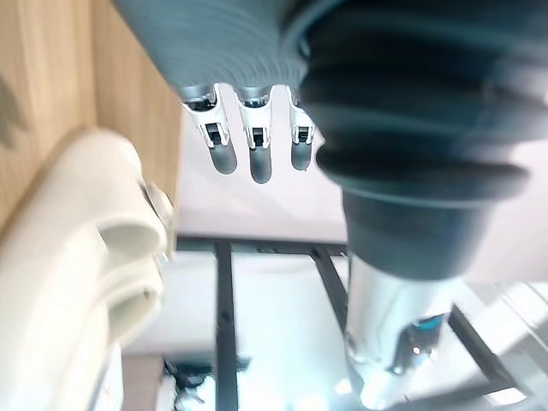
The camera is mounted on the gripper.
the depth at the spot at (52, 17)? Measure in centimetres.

Somewhere near 13.5 cm.

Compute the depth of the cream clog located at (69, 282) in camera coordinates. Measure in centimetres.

Depth: 13.3 cm.

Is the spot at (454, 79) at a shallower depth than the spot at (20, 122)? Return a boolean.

True

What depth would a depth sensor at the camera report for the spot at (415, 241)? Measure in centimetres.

Approximately 6.3 cm.

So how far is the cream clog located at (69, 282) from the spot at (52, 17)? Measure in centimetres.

Roughly 14.0 cm.

